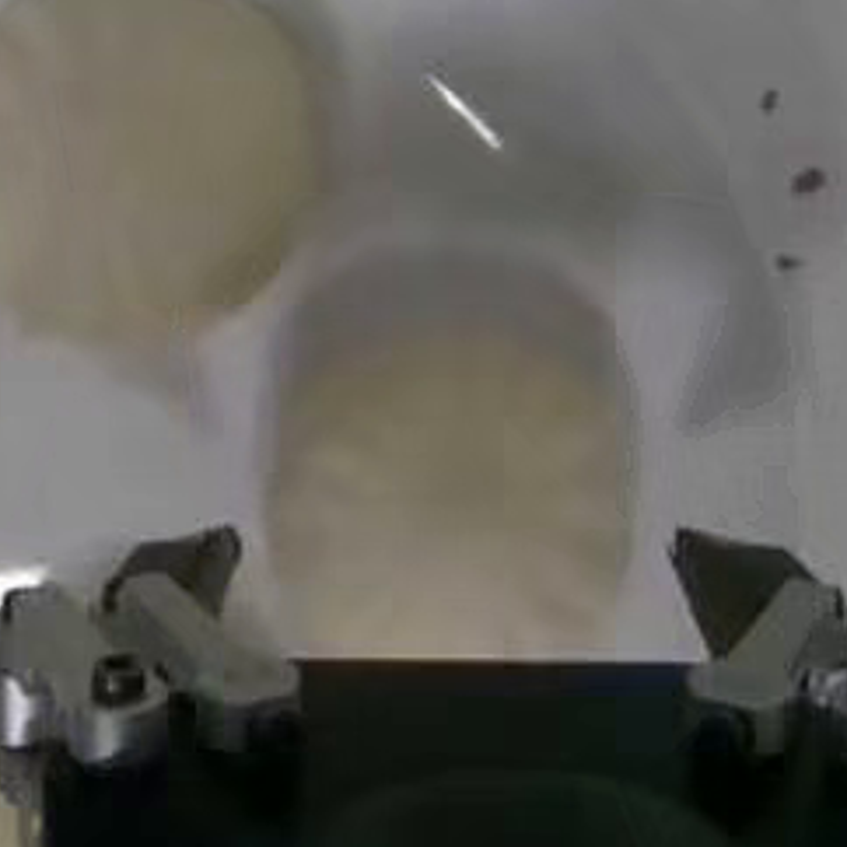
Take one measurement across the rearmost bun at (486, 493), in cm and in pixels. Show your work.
Physical span: about 8.2 cm
Edge pixels: (271, 493), (628, 493)
Span in the image = 628 - 271 = 357 px
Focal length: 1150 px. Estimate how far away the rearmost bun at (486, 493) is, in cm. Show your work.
Distance from the camera = focal length * physical span / span in the image = 1150 * 8.2 / 357 = 26.4 cm
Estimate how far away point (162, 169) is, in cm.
25.3
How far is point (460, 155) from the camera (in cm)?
25.7
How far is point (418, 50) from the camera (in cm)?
25.2
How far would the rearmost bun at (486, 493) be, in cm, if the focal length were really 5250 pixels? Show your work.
Distance from the camera = focal length * physical span / span in the image = 5250 * 8.2 / 357 = 120.6 cm
